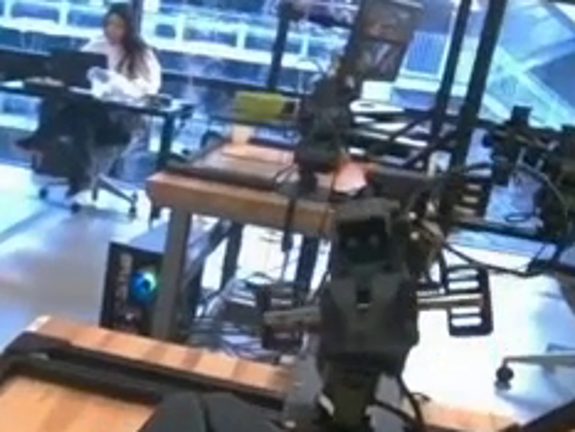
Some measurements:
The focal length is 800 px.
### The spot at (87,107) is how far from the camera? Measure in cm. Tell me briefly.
Maybe 419 cm.

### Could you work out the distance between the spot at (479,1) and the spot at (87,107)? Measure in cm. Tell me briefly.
Close to 208 cm.

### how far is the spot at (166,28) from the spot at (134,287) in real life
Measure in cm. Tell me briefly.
About 216 cm apart.

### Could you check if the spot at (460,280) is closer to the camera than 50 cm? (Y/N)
N.

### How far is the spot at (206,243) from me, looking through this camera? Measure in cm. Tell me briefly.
Maybe 275 cm.

